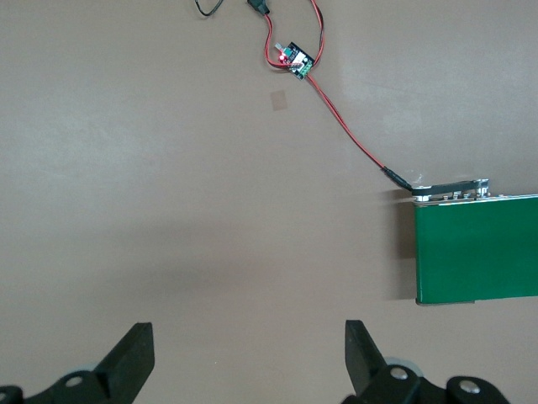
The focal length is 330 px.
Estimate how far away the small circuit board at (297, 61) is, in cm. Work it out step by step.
Real span: about 6.7 cm
Opposite edges: (276, 44), (309, 71)
Apparent span = sqrt((309 - 276)^2 + (71 - 44)^2) = 43 px
Distance = focal length * real span / apparent span = 330 * 6.7 / 43 = 51.4 cm
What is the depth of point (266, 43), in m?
0.509
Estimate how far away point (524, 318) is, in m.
0.551
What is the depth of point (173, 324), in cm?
57.9
